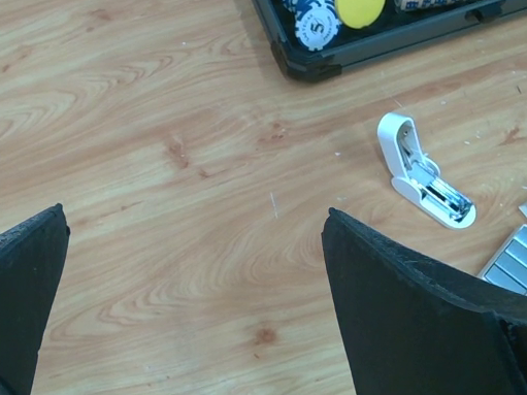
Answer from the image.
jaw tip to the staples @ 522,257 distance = 29.9 cm
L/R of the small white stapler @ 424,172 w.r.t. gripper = right
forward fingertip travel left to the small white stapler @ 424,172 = 13.5 cm
